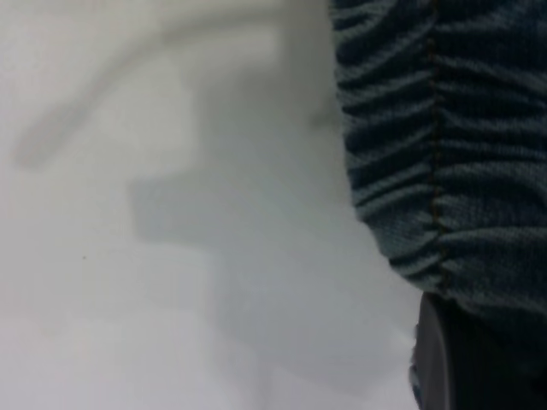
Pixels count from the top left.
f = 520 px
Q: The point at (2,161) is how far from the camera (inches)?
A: 9.7
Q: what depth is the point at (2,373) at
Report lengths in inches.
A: 11.0
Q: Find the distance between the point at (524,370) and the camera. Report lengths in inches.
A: 3.9
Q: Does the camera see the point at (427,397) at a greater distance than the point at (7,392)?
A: no
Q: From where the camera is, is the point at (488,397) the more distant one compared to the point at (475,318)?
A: no
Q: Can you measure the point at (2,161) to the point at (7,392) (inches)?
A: 5.0
